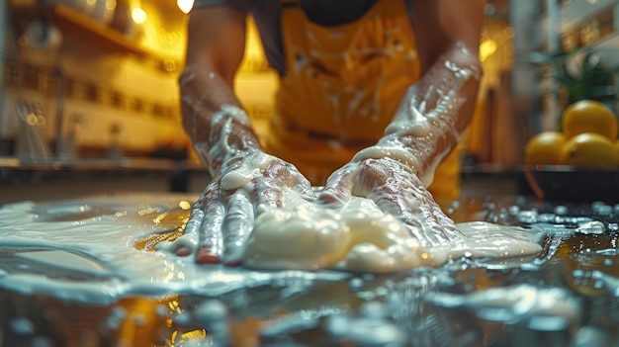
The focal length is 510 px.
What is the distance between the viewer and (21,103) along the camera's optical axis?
6.46 ft

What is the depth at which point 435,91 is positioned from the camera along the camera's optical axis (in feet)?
2.50

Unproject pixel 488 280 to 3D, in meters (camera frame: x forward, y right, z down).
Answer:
(0.34, 0.12, 0.07)

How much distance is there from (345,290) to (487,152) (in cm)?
289

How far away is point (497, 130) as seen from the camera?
9.42 ft

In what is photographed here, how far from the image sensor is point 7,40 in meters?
2.02

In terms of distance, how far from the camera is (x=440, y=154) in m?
0.72

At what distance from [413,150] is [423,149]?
0.02 metres

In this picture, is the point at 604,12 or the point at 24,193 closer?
the point at 24,193

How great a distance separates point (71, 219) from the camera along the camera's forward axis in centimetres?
67

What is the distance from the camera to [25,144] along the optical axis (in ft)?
6.41

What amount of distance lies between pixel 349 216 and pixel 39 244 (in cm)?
29

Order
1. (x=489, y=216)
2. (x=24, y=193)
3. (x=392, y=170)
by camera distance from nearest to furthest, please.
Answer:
(x=392, y=170), (x=489, y=216), (x=24, y=193)

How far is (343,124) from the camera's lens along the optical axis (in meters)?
1.29

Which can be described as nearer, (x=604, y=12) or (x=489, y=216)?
(x=489, y=216)

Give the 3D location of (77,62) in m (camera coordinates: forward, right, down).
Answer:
(2.52, -1.15, -0.55)

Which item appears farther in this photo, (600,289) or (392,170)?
(392,170)

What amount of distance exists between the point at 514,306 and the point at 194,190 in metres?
1.82

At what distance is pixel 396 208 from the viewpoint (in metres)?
0.47

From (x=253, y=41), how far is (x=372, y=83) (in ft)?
8.81

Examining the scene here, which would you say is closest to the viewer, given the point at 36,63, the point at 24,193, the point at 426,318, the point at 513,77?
the point at 426,318

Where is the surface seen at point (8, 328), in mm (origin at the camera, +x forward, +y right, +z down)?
(248, -146, 75)

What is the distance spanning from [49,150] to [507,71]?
7.62 ft
